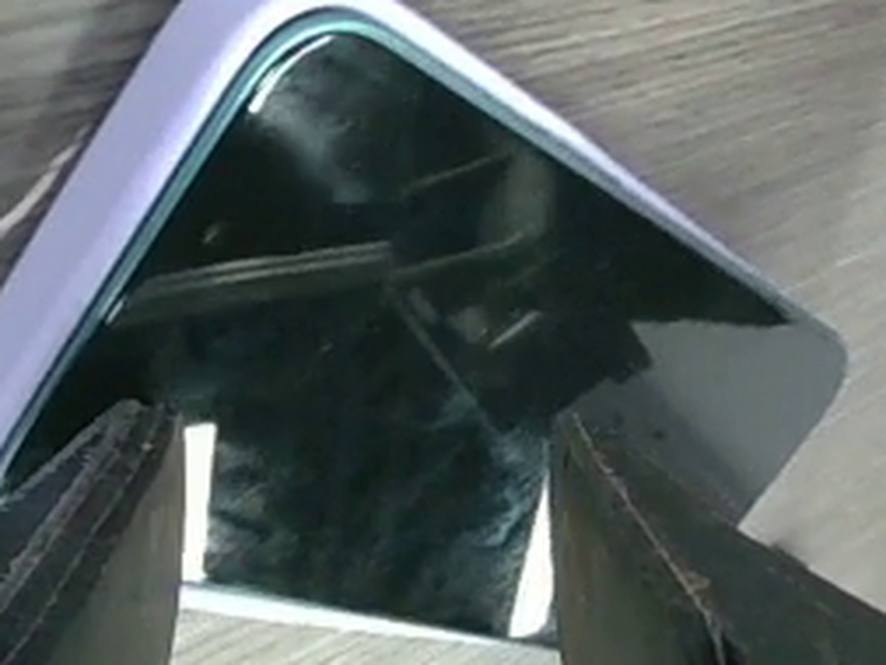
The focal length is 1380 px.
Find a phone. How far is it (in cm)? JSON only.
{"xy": [330, 243], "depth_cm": 15.4}
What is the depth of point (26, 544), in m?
0.102
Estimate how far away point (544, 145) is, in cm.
16.9
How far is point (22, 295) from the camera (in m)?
0.141
